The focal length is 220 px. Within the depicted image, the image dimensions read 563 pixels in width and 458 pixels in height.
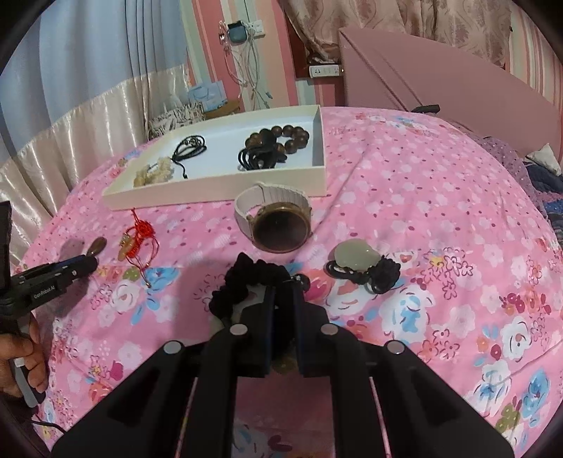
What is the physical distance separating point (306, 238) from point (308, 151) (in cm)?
16.3

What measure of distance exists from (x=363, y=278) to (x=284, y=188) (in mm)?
107

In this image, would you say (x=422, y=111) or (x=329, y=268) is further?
(x=422, y=111)

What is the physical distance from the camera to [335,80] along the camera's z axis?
0.855 metres

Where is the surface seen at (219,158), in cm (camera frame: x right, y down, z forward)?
(-9.7, -11.4, 31.4)

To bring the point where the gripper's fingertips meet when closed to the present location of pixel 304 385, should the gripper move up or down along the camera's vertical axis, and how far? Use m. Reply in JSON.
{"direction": "down", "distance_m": 0.047}

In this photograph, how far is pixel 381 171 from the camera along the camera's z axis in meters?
0.222

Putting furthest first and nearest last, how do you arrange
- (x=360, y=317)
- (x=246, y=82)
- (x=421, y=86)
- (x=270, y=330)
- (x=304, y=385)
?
(x=246, y=82), (x=421, y=86), (x=360, y=317), (x=304, y=385), (x=270, y=330)

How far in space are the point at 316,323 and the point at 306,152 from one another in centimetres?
25.1

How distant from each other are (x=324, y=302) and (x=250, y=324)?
0.067 meters

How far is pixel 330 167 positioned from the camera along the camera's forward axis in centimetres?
24.5

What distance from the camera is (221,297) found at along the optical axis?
129 mm

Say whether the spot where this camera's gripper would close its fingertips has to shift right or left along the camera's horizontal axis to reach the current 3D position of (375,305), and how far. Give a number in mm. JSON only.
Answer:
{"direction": "right", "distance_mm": 58}

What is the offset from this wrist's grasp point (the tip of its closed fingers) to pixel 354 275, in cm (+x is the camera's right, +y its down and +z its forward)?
(4.8, -0.7, 1.1)

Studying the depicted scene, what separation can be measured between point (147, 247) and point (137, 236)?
0.069 ft

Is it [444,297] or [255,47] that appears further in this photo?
[255,47]

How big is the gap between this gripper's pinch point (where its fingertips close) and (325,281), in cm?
3.2

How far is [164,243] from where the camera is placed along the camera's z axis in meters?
0.197

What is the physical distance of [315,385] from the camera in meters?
0.095

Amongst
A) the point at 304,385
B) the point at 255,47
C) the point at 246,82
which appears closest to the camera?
the point at 304,385

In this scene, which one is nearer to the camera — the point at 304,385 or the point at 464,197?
the point at 304,385

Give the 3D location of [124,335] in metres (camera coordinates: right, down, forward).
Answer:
(-0.129, 0.085, 0.127)

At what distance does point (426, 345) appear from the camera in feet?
0.317

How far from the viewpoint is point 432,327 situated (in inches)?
4.06

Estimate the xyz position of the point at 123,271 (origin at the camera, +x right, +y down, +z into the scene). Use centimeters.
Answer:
(-16.3, 4.1, 17.7)

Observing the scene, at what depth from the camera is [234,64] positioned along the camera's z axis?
84.2cm

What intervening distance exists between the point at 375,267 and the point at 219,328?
4.39 inches
